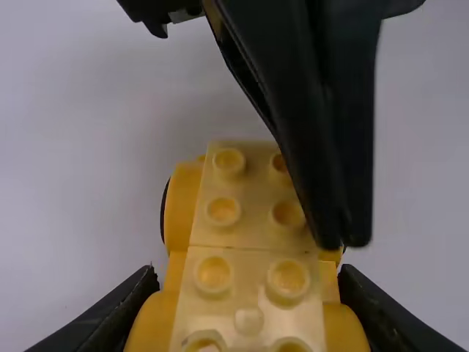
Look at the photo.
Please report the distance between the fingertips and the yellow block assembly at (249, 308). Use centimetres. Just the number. 3.3
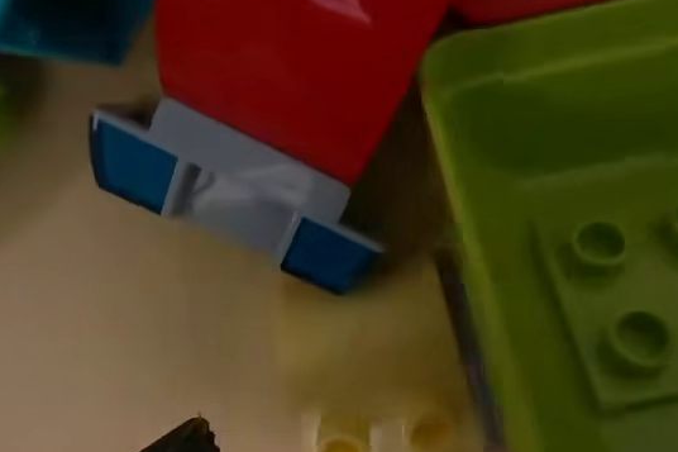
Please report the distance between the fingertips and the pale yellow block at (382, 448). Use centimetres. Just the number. 0.4
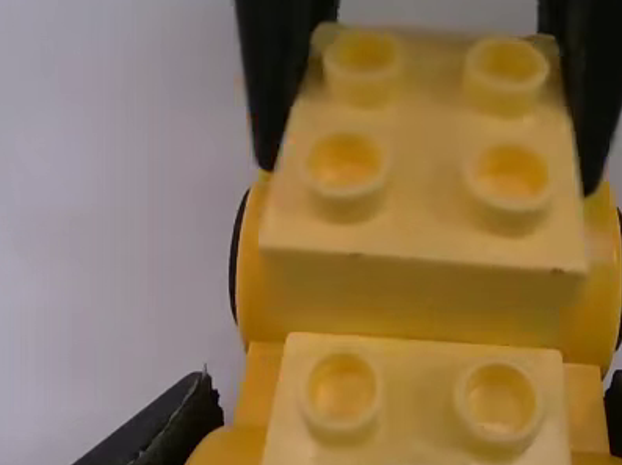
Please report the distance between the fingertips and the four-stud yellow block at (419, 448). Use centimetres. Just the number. 3.1
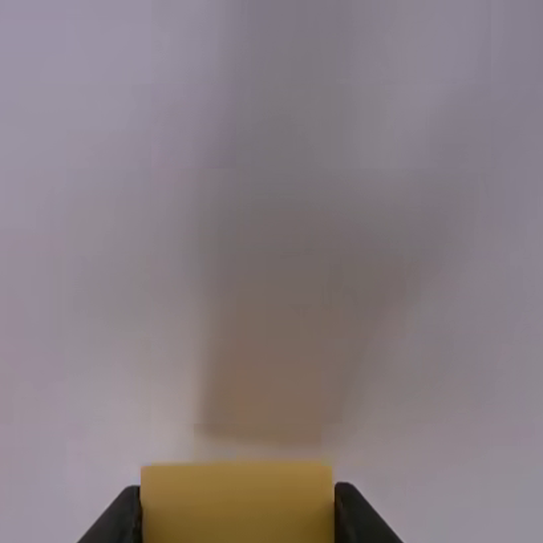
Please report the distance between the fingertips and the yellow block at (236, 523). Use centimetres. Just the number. 1.1
